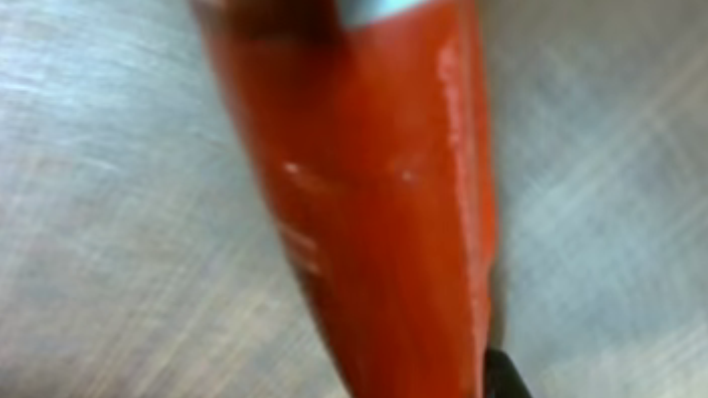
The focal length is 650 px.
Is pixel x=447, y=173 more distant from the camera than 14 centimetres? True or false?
False.
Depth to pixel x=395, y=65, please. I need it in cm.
6.0 centimetres.
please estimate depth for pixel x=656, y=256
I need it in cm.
8.2 centimetres.
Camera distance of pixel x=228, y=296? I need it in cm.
9.3 centimetres.
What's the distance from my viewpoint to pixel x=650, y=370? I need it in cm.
9.9 centimetres.
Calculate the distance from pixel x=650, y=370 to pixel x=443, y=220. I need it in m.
0.052 metres.
